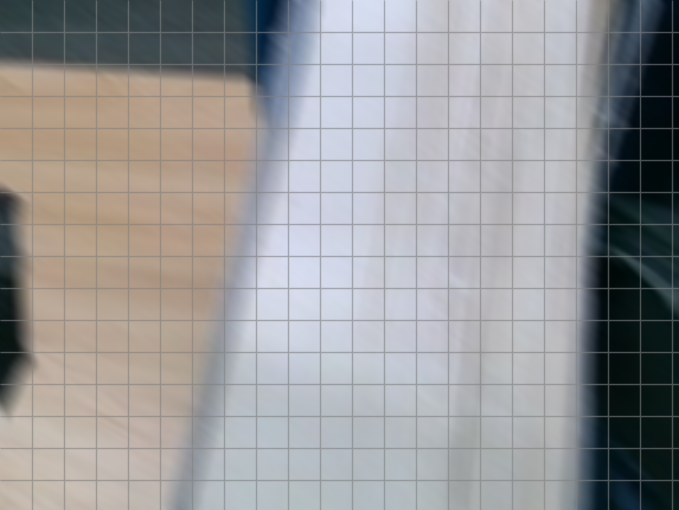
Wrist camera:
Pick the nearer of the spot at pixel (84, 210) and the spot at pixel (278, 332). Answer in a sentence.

Between the spot at pixel (84, 210) and the spot at pixel (278, 332), the one closer to the camera is the spot at pixel (278, 332).

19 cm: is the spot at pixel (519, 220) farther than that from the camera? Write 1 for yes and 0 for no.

0

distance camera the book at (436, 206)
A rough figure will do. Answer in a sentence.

From where the picture was taken, the book at (436, 206) is about 9 cm away.

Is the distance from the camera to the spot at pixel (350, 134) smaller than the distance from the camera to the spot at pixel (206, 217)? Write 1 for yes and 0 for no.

1

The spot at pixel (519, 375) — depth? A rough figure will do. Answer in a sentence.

The camera sees the spot at pixel (519, 375) at a depth of 8 cm.

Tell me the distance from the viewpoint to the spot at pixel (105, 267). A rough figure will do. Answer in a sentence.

The spot at pixel (105, 267) appears at a camera distance of 38 cm.

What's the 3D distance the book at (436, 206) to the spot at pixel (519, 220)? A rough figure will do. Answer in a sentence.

The direct distance between the book at (436, 206) and the spot at pixel (519, 220) works out to 1 cm.

